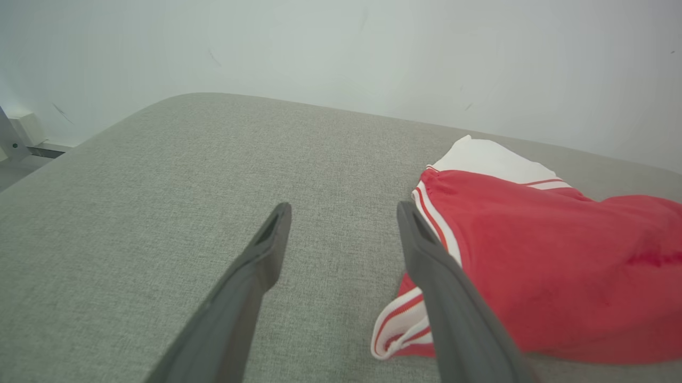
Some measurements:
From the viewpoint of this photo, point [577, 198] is 236 millimeters away.
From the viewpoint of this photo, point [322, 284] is 179 millimeters away.
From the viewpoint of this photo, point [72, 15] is 525 millimeters away.
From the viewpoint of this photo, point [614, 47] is 494 millimeters away.
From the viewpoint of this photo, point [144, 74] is 594 millimeters away.
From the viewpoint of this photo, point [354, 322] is 164 millimeters away.
